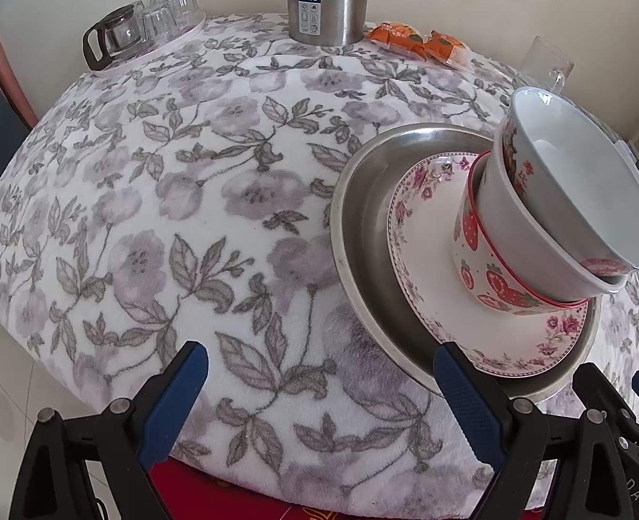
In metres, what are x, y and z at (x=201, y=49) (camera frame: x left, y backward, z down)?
(0.200, -0.376, -0.359)

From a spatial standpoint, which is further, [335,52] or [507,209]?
[335,52]

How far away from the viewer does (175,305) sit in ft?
0.690

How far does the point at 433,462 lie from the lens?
0.165 m

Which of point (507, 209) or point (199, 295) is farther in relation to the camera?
point (199, 295)

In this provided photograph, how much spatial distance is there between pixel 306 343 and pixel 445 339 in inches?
3.78

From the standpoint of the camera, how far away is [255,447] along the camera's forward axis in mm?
170

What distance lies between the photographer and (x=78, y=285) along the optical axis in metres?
0.212

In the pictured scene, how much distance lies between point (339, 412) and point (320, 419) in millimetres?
14

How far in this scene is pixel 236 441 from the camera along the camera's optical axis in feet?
0.561

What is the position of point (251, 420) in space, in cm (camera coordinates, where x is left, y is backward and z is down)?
(4.7, -17.9, 11.1)

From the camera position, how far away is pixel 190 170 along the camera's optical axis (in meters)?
0.263

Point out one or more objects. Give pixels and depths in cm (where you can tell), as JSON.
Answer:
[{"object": "white bowl", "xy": [511, 222], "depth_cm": 11.0}, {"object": "steel plate", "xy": [358, 222], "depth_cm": 19.1}, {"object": "strawberry bowl", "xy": [478, 270], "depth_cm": 15.0}, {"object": "pale blue bowl", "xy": [578, 183]}, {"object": "rose-patterned plate", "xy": [425, 289], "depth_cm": 18.3}]

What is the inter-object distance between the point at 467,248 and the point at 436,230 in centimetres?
5.3

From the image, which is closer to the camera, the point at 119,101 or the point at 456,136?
the point at 456,136

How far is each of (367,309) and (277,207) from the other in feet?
0.436

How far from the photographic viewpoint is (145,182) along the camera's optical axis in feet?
0.846

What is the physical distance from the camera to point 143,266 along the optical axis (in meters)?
0.223
